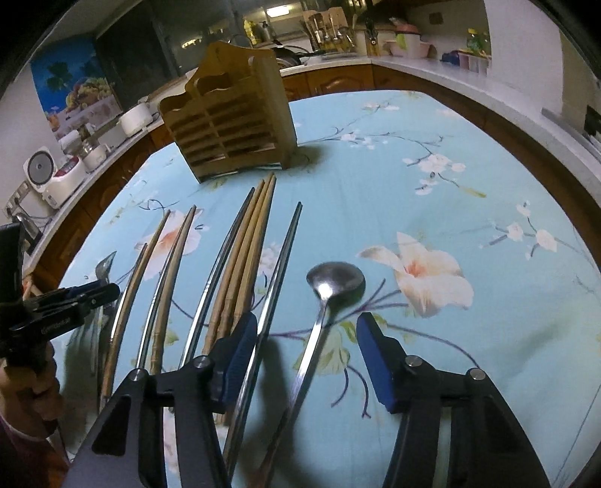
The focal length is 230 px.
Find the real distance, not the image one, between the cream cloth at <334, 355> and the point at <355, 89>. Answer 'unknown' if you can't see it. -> unknown
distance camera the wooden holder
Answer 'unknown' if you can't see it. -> 22 cm
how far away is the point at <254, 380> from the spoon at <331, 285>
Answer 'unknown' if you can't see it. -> 7 cm
